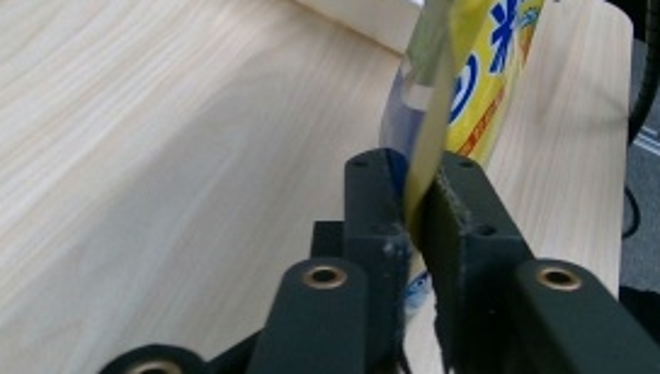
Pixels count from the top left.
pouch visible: True
